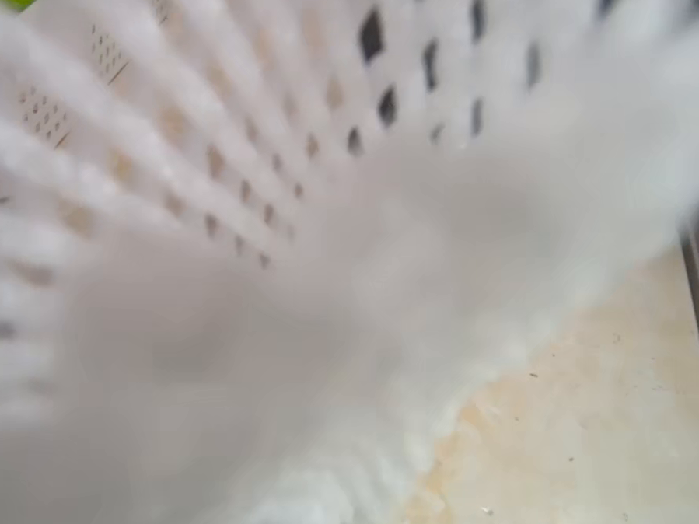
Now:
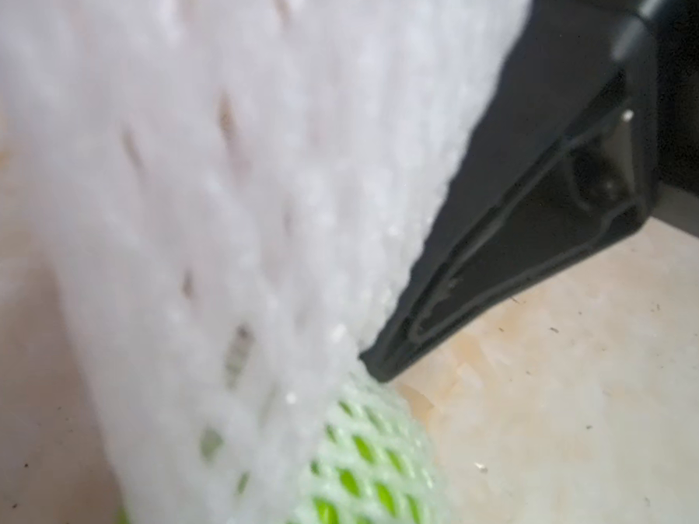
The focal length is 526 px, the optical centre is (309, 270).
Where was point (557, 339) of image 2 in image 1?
[537, 383]
